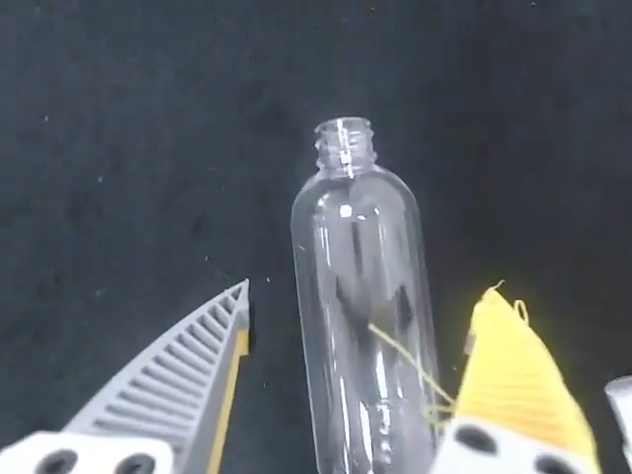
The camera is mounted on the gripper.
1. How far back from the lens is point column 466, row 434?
~7.7 cm.
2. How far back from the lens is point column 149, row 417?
~8.2 cm.
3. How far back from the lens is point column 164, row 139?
~14.8 cm.
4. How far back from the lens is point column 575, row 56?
~16.1 cm.
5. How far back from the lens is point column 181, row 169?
~14.8 cm.
